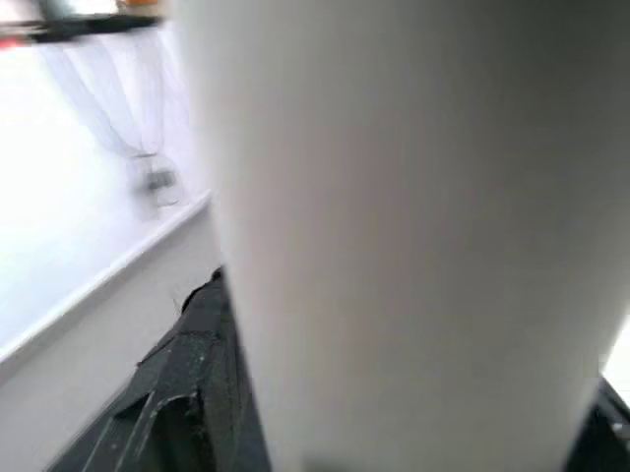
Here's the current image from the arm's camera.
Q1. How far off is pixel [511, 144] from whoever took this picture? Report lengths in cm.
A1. That's 4.8 centimetres.

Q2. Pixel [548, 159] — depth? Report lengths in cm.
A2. Around 4.8 centimetres.

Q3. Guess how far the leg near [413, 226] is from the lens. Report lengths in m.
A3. Somewhere near 0.050 metres.

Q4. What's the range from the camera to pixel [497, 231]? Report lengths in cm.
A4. About 5.0 centimetres from the camera.

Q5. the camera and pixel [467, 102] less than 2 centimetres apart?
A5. No.

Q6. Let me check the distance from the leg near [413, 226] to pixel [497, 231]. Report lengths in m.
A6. About 0.010 metres.

